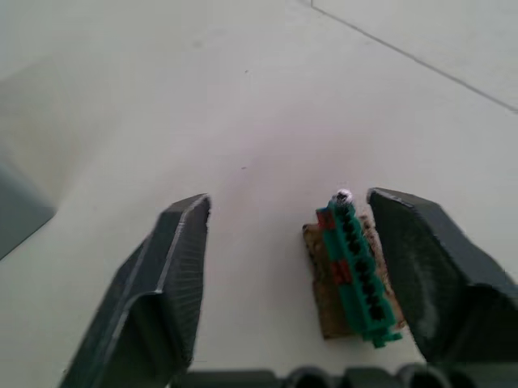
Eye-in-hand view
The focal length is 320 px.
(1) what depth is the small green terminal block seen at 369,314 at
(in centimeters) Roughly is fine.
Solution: about 10 cm
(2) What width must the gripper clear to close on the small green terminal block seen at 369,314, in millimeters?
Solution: about 14 mm
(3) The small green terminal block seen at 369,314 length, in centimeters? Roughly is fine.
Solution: about 5 cm
